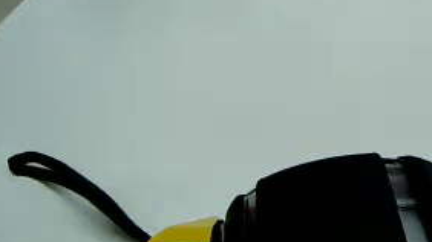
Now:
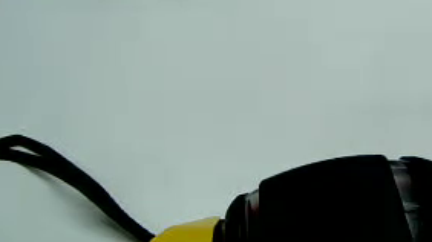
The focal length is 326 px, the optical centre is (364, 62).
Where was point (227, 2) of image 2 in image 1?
[234, 17]
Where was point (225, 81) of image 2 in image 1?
[232, 93]
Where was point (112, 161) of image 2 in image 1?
[123, 174]
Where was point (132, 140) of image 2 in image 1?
[142, 153]
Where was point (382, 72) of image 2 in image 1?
[389, 77]
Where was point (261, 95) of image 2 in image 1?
[267, 105]
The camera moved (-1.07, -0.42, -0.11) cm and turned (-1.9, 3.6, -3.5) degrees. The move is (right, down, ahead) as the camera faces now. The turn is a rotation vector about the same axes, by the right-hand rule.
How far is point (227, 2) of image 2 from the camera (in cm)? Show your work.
In image 1: (234, 17)
Lens distortion: too large to triangulate
Depth ≈ 27.3 cm
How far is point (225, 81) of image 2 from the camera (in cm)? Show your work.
In image 1: (232, 93)
Lens distortion: too large to triangulate
Depth ≈ 20.3 cm
